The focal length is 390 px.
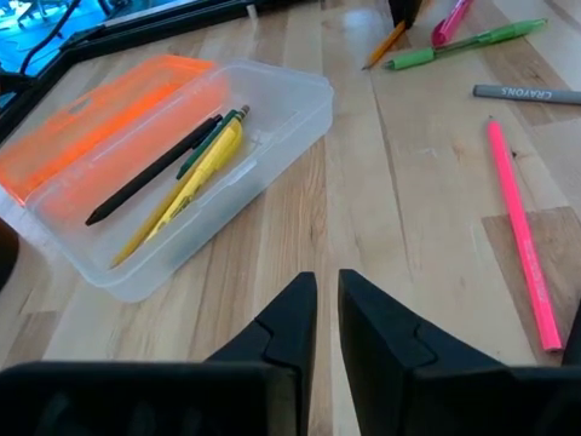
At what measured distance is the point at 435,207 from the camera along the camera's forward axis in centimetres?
23.5

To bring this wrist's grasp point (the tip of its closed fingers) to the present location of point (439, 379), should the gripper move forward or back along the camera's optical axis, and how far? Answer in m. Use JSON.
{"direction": "back", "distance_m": 0.061}

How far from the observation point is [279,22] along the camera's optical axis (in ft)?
1.700

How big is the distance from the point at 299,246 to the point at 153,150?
175 mm

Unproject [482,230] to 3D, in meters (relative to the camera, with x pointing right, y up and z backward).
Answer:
(0.106, -0.007, -0.216)

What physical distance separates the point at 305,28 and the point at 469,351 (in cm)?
49.0

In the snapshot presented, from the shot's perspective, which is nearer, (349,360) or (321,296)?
(349,360)

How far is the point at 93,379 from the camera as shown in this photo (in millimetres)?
35

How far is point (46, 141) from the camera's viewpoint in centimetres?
39.6

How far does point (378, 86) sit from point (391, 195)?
0.454 feet

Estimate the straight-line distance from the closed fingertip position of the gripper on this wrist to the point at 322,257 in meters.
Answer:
0.123

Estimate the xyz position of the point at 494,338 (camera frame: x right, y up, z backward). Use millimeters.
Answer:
(92, -54, -175)

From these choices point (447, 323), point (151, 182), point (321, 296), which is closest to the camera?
point (447, 323)

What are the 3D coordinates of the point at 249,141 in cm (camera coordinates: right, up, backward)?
(-3.4, 6.5, -33.1)

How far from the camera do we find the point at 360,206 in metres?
0.252

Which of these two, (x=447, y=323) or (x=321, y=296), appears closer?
(x=447, y=323)

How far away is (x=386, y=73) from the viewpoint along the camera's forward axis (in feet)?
1.175

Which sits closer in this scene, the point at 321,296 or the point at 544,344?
the point at 544,344

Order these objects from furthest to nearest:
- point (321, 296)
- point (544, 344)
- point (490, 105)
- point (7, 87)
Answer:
point (7, 87) → point (490, 105) → point (321, 296) → point (544, 344)

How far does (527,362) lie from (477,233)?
74mm

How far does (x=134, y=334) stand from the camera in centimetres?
22.7

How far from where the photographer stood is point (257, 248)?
0.249 meters

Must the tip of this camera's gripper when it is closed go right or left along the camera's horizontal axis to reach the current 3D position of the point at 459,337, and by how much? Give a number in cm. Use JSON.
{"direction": "right", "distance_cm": 6.7}

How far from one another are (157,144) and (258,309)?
0.194 metres

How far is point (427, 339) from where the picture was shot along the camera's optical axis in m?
0.066

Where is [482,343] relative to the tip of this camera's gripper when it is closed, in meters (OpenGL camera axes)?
(0.076, -0.036, -0.065)

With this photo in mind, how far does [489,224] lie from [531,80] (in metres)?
0.153
